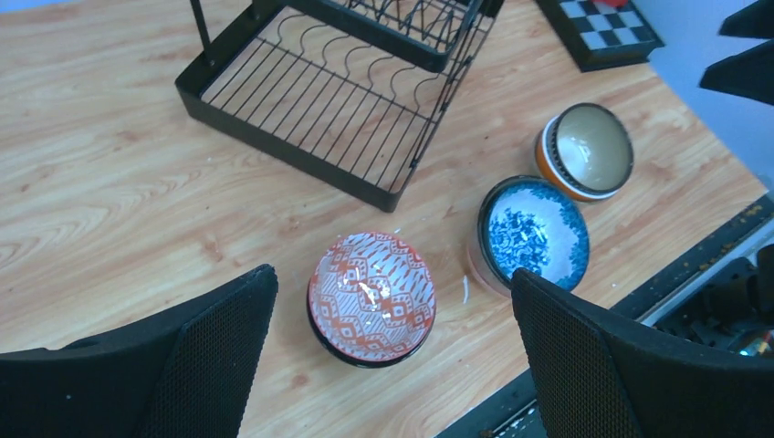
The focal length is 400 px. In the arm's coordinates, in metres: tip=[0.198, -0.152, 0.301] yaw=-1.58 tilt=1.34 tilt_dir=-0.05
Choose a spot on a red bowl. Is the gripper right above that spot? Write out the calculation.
Red bowl: at (371, 296)
Where the gripper would land: (351, 352)
Error right in the image ~ 0.020 m
Error up in the image ~ 0.062 m
Image right, in the arm's axes = (cos(yaw), sin(yaw)) = (cos(-1.58), sin(-1.58)) = (-0.009, -1.000)
Image up, in the arm's axes = (-sin(yaw), cos(yaw)) = (1.000, -0.009)
Move = error right * image right + error up * image up = 0.020 * (-0.009, -1.000) + 0.062 * (1.000, -0.009) = (0.062, -0.021) m
Target = tip + move = (0.198, -0.152) + (0.062, -0.021) = (0.260, -0.173) m
Distance to move = sqrt(0.062**2 + (-0.021)**2) = 0.065 m
Lined up (within 0.02 m)? 0.065 >= 0.02, so no
